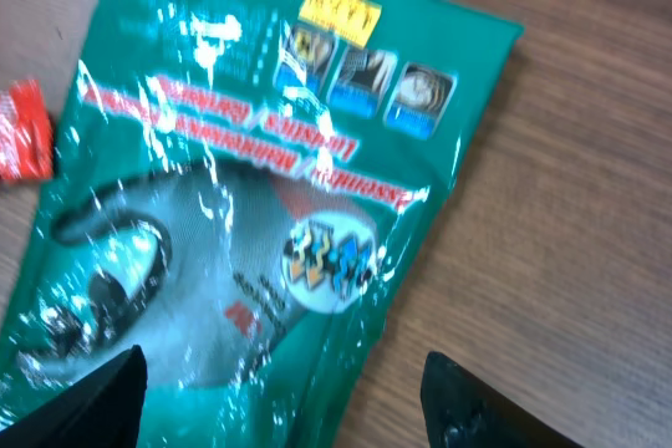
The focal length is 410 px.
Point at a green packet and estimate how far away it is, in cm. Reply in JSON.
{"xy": [264, 141], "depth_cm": 12.5}
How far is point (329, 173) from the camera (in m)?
0.123
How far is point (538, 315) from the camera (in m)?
0.124
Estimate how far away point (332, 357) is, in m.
0.124
